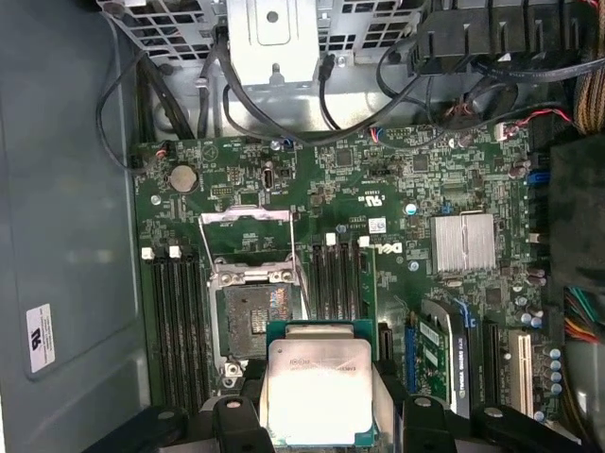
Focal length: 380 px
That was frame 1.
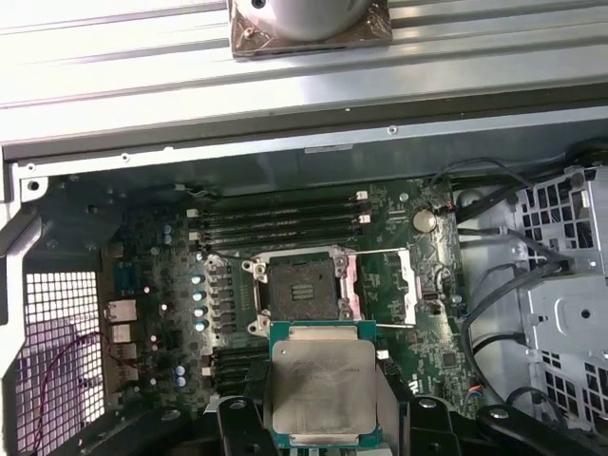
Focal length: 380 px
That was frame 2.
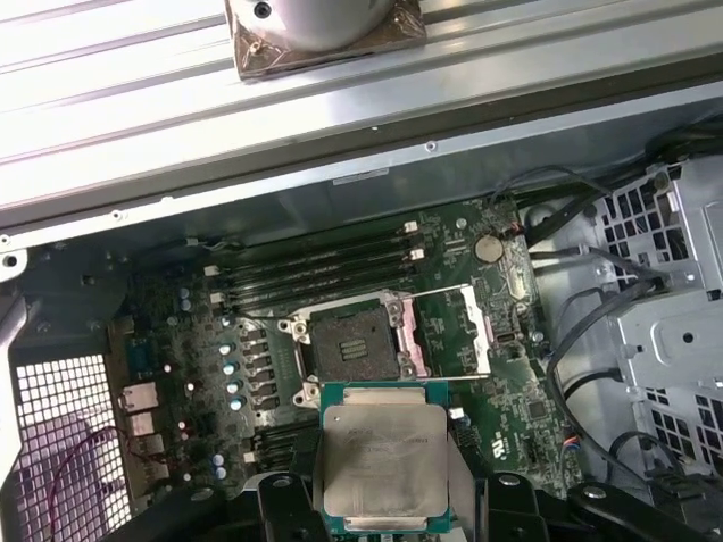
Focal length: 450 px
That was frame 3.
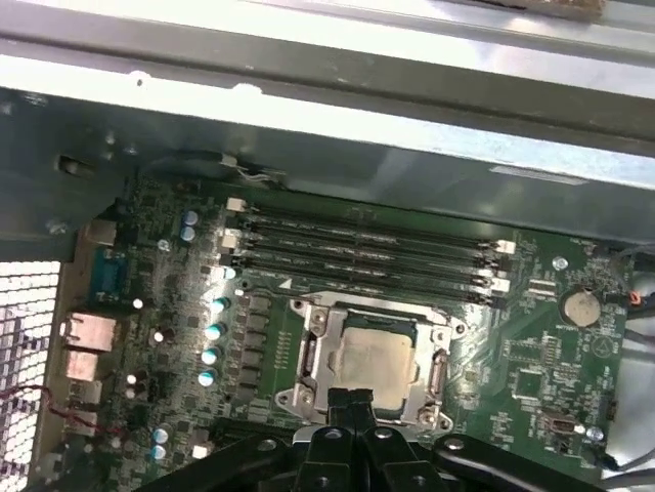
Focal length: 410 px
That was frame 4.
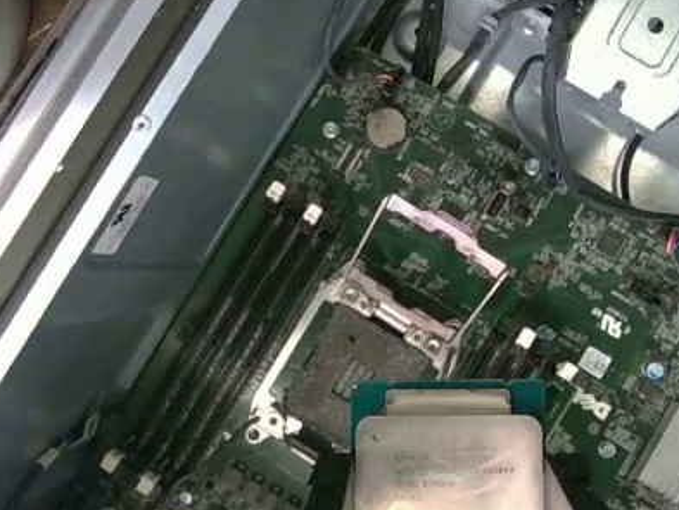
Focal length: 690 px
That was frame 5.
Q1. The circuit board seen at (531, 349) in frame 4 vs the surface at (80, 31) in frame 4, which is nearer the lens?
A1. the surface at (80, 31) in frame 4

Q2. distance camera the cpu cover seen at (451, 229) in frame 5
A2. 32.2 centimeters

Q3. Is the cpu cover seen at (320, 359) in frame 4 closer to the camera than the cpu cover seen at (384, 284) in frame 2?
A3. yes

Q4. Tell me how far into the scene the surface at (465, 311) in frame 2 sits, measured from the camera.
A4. 32.2 centimeters

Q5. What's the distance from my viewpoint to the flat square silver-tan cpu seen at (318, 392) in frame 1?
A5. 15.1 centimeters

